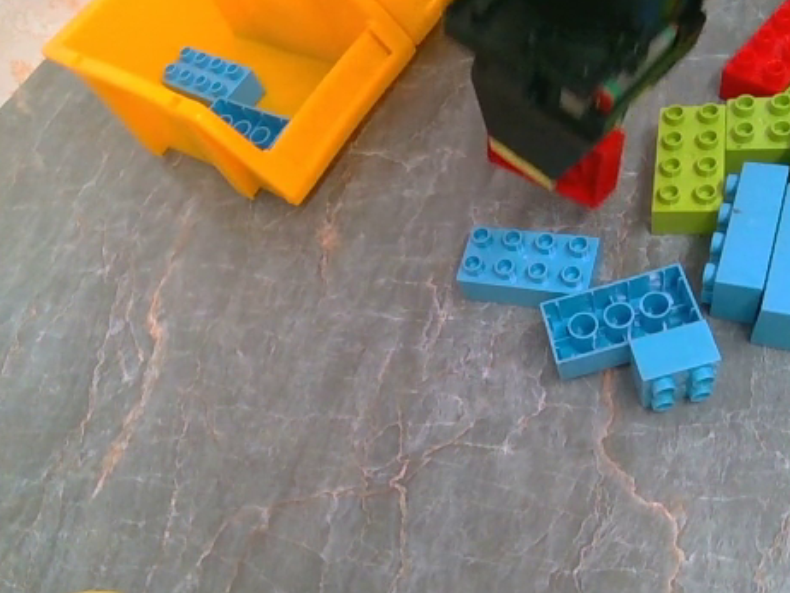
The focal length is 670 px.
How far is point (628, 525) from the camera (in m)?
0.278
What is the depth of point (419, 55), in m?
0.424
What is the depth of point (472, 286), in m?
0.329
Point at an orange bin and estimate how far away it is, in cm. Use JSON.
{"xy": [324, 33], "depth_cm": 41.2}
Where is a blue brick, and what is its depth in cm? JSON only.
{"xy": [513, 267], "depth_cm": 31.7}
